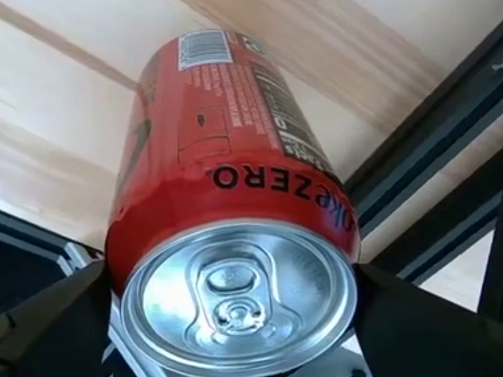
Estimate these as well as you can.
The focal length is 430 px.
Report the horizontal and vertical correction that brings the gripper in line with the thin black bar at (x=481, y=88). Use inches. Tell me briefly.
4.4 inches right and 1.6 inches up should do it.
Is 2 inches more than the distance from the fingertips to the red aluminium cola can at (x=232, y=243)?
Yes
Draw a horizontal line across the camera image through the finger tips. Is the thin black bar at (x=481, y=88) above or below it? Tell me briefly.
In the camera image, the thin black bar at (x=481, y=88) is above the finger tips.
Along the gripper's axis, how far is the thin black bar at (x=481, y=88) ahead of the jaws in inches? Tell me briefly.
The thin black bar at (x=481, y=88): 3.6 inches.
